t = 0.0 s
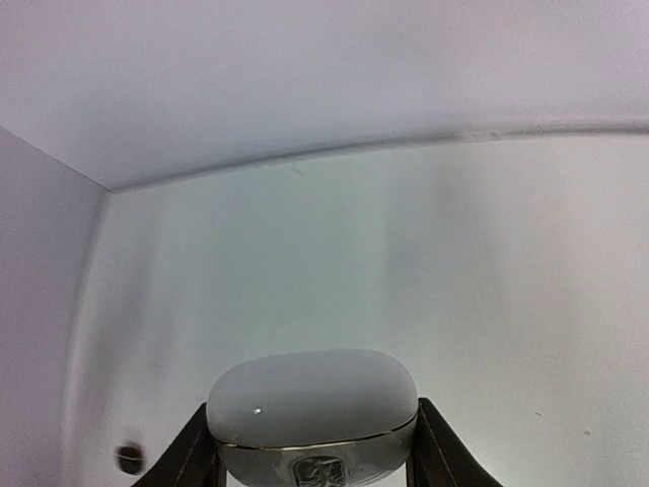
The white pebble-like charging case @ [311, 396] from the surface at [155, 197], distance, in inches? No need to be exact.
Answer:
About 22 inches.
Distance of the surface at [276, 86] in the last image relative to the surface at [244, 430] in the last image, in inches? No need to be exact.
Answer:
Straight line: 15 inches.
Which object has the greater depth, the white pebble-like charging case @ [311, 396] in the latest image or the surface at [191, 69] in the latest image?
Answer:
the surface at [191, 69] in the latest image
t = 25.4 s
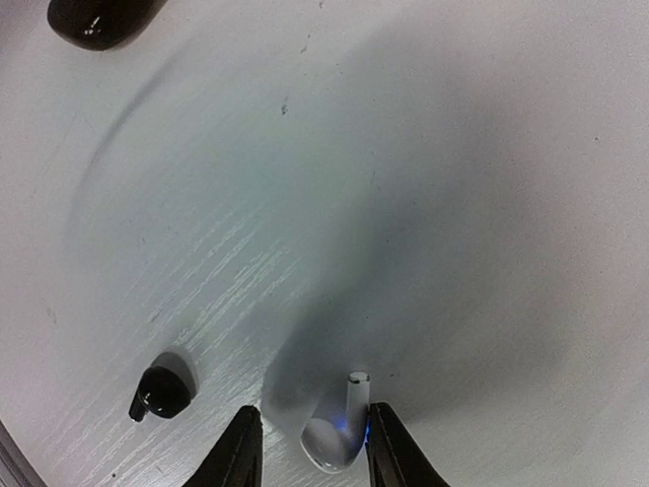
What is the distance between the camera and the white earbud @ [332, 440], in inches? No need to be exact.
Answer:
Roughly 3 inches from the viewpoint.
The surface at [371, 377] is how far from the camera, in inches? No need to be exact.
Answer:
Approximately 4 inches.
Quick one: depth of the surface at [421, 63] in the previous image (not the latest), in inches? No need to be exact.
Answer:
It's roughly 13 inches from the lens.
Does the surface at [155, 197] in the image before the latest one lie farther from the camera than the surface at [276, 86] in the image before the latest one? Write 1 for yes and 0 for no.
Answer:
1
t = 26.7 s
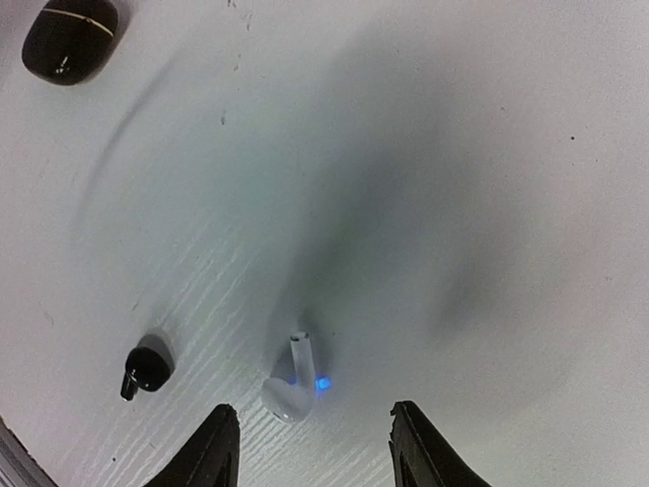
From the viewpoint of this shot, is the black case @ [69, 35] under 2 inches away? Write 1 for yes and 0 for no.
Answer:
0
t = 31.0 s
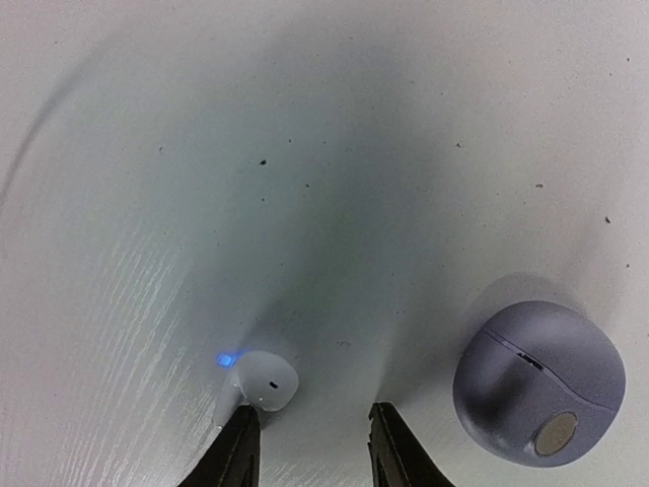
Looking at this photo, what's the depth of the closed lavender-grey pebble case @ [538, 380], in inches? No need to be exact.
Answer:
Maybe 3 inches.
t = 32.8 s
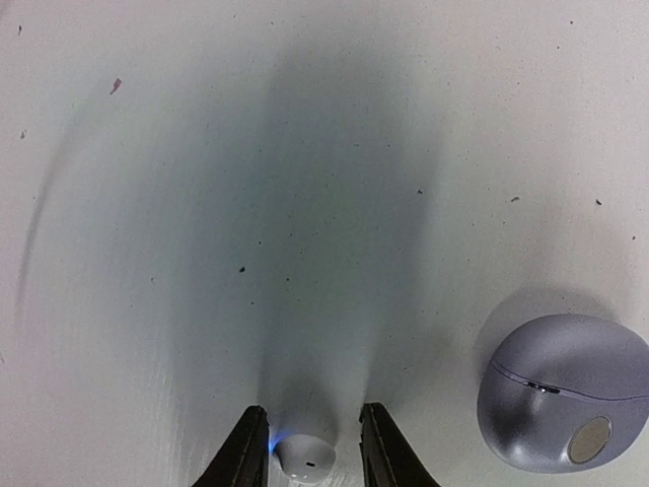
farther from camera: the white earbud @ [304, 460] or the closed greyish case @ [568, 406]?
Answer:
My answer is the white earbud.
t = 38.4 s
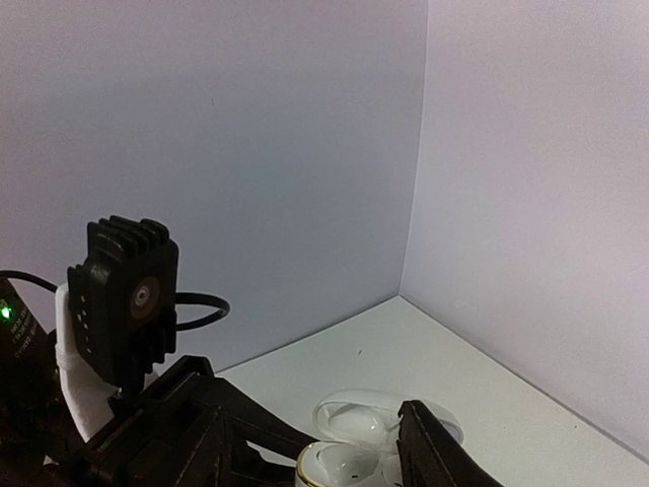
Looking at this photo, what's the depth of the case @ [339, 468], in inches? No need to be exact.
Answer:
Approximately 4 inches.
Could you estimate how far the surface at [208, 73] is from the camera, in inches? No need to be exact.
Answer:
The camera is 15 inches from the surface at [208, 73].
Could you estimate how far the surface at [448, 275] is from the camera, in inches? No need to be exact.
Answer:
It's 27 inches away.
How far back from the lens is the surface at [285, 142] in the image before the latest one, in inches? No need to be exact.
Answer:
About 4 inches.
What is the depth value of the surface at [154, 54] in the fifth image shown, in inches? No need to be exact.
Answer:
It's roughly 4 inches from the lens.
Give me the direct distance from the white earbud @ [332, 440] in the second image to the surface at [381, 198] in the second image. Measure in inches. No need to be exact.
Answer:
roughly 3 inches
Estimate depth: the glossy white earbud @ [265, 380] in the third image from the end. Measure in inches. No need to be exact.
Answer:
Looks like 4 inches.
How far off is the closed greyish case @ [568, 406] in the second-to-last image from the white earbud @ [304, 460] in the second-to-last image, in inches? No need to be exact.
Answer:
Just about 3 inches.
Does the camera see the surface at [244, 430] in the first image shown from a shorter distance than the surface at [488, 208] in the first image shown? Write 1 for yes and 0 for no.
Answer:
1
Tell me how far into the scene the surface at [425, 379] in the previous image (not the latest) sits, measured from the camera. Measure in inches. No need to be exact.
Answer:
The camera is 4 inches from the surface at [425, 379] in the previous image (not the latest).
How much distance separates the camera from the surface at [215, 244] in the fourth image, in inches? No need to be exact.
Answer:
I'd say 4 inches.
